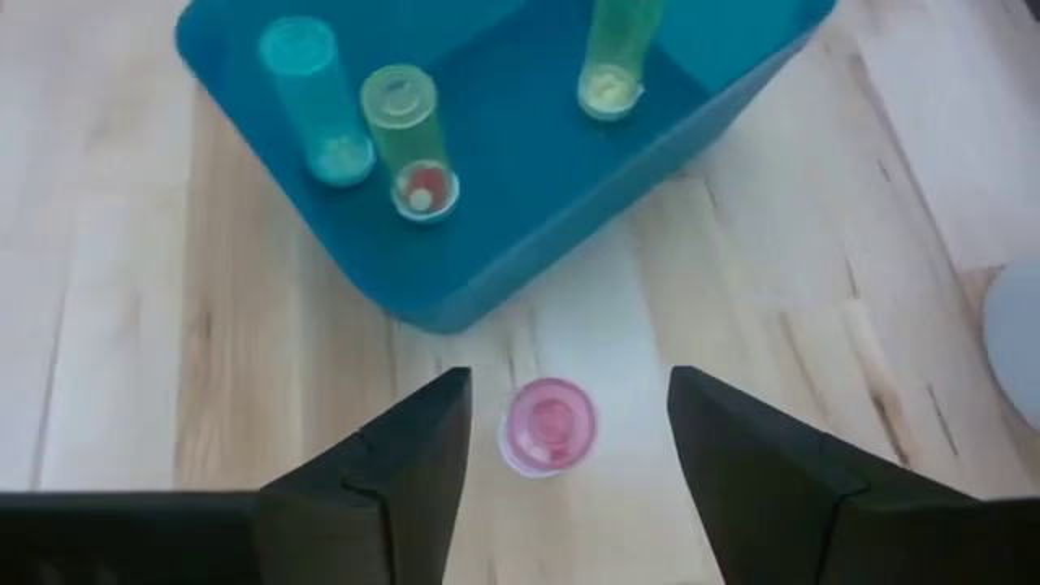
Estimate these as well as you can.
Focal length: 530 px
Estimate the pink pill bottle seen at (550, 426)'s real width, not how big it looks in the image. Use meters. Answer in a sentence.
Width-wise, the pink pill bottle seen at (550, 426) comes in at 0.022 m.
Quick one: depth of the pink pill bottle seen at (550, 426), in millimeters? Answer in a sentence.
From the viewpoint of this photo, the pink pill bottle seen at (550, 426) is 127 mm away.
